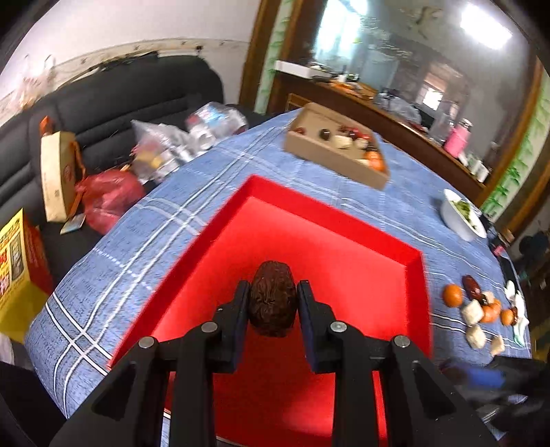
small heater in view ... No
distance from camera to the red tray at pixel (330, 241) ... 24 cm
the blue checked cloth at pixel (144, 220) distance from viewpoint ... 18 cm
